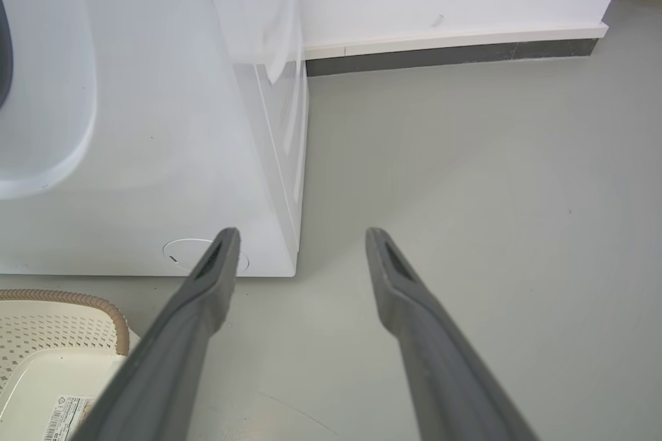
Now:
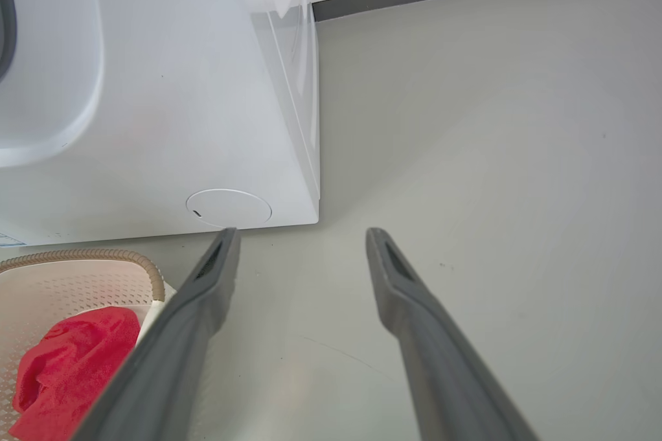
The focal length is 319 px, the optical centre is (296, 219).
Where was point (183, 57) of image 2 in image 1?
[175, 124]
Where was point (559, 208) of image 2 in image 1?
[527, 280]
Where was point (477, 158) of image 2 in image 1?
[452, 224]
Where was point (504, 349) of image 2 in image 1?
hidden
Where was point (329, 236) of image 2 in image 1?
[306, 289]
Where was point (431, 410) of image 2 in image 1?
on the gripper
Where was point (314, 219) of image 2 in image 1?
[291, 272]
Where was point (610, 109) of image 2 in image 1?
[575, 187]
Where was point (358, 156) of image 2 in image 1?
[339, 212]
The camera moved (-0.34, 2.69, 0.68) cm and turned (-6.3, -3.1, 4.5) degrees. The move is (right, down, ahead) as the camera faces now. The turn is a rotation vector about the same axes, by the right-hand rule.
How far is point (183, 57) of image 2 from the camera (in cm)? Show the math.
In image 1: (175, 124)
Lens distortion: small
Without the rotation = (175, 124) rotated by (6.3, 3.1, -4.5) degrees = (182, 96)
Shift in y = 96 - 57 = 39 px
Pixels from centre = 96 - 219 = -123 px
Depth = (focal length * move down - pixels from centre * move ahead) / shift = (319 * 2.69 - (-123) * 0.68) / 39 = (858.11 - (-83.64)) / 39 = 941.75 / 39 = 24.1 cm
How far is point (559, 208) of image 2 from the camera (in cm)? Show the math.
In image 1: (527, 280)
Lens distortion: too large to triangulate
Depth: about 42.6 cm
